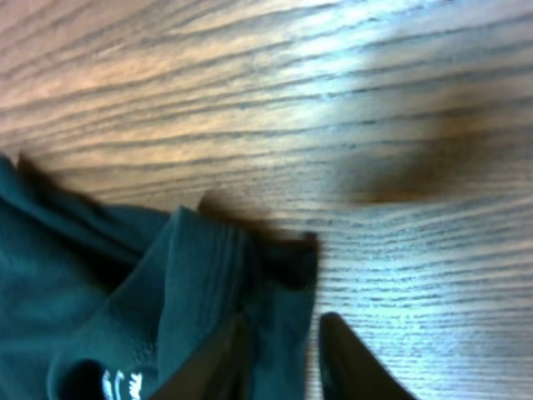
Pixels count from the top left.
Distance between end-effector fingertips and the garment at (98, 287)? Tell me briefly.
Looks like 0.088 m.
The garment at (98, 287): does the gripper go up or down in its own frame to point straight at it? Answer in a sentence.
The gripper should go down.
